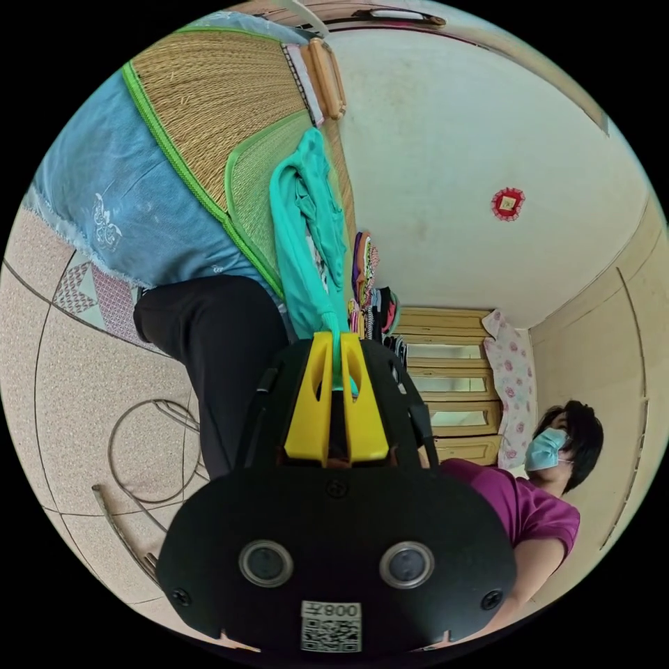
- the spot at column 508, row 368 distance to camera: 184.0cm.
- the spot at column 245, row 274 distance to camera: 33.4cm.
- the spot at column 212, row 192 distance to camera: 18.8cm.
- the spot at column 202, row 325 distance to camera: 25.3cm.
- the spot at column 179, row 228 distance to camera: 19.1cm.
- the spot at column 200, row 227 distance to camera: 20.8cm.
